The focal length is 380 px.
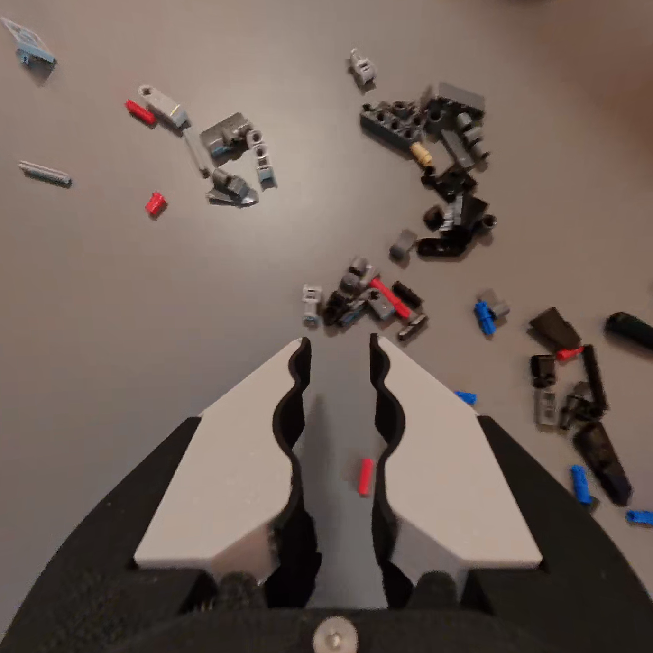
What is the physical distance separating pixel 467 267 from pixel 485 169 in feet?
0.172

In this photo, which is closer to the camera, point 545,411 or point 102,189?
point 545,411

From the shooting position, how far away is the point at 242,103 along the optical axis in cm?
21.3

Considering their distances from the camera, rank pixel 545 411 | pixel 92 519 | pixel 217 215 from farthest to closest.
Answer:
pixel 217 215 > pixel 545 411 > pixel 92 519

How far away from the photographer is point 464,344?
0.180m

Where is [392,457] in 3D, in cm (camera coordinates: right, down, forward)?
(1.5, 2.9, 7.9)

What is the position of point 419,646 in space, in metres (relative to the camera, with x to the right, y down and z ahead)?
(0.012, 0.041, 0.043)

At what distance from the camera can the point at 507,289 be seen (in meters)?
0.187

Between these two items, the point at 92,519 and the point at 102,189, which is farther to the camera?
the point at 102,189

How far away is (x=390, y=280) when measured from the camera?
0.621 feet

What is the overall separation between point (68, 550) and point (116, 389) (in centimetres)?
12.9

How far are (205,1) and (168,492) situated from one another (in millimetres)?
255

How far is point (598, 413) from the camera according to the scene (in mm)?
163

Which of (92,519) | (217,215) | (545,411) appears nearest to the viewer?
(92,519)

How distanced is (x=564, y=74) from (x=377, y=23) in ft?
0.332

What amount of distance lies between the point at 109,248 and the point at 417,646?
0.674 feet

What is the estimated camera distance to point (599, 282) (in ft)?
0.611

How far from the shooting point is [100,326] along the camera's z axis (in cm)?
18.6

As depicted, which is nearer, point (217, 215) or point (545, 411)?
point (545, 411)

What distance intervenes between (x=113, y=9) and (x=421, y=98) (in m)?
0.167

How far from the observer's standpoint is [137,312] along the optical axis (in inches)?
7.37

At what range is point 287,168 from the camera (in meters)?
0.204

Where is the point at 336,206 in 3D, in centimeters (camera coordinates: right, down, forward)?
(0.6, -5.7, 19.9)
